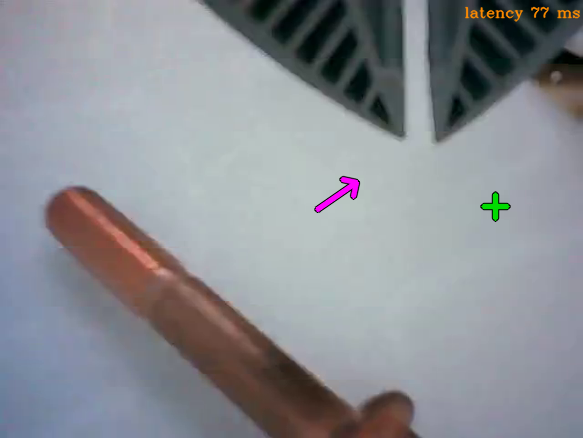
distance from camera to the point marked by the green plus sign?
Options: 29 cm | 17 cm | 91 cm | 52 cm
17 cm
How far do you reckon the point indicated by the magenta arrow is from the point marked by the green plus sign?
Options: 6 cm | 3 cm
6 cm
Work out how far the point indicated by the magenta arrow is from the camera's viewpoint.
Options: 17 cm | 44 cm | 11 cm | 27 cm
17 cm
